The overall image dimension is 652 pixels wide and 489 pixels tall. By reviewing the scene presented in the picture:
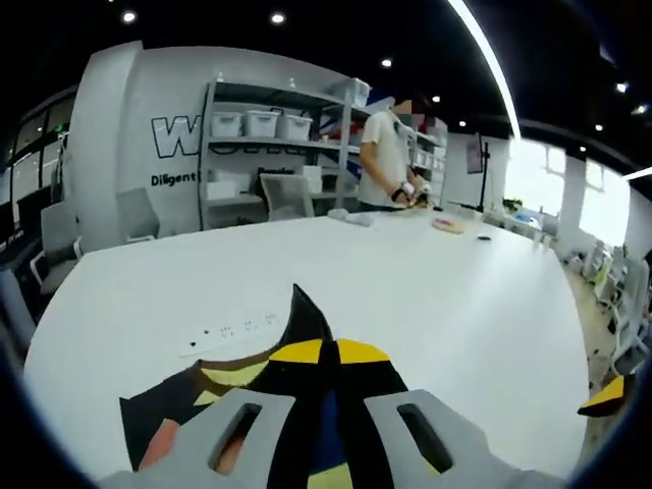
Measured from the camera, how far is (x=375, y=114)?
1.23 meters

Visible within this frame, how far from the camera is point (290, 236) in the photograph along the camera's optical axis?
0.75 m

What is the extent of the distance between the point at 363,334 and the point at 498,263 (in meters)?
0.66

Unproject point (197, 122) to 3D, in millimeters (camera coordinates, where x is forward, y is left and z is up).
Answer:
(1714, 1429, 1294)

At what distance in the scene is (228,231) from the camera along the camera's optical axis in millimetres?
760

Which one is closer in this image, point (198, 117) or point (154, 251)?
point (154, 251)

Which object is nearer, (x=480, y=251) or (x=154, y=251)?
(x=154, y=251)

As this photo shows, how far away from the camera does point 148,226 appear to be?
1.26 metres

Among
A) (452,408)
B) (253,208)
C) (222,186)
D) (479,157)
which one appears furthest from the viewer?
(253,208)

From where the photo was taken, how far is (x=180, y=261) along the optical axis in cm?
49.3

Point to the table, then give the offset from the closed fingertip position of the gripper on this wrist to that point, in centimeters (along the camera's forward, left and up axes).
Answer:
(458, 295), offset (30.9, -30.2, -7.1)

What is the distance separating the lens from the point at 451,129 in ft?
15.04

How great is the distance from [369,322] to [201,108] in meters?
2.53

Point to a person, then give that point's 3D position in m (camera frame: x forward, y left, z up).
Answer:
[387, 158], at (1.279, -0.363, 0.548)

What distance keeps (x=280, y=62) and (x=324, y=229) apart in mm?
2576

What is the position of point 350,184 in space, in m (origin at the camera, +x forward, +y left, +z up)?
(3.096, -0.293, 0.868)

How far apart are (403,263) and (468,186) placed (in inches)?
202.96

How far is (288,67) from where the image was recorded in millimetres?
2071

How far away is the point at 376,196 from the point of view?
52.69 inches
